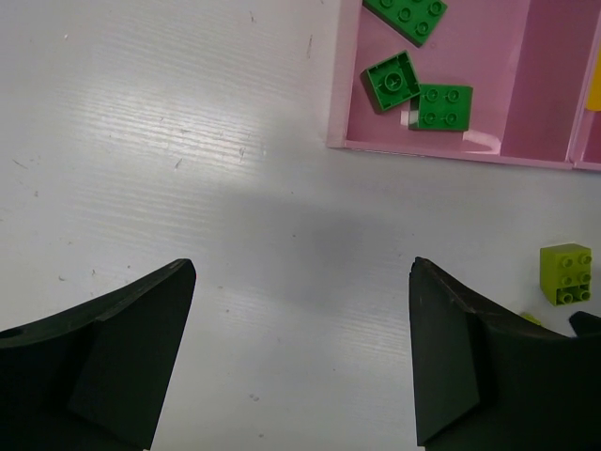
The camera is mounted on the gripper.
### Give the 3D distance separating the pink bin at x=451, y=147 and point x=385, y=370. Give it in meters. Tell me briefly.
Approximately 0.203 m.

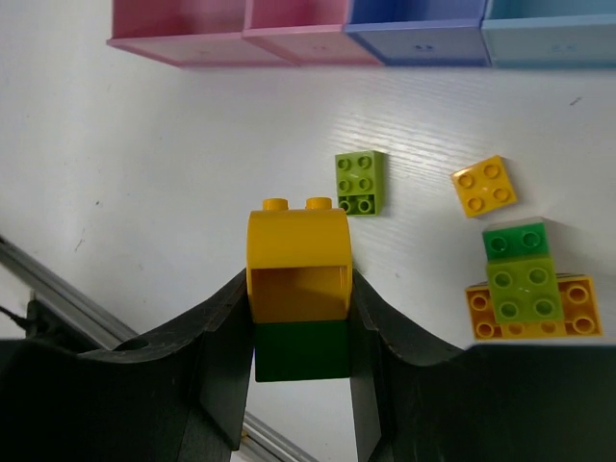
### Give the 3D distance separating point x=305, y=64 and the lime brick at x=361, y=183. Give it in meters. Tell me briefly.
Approximately 0.113 m.

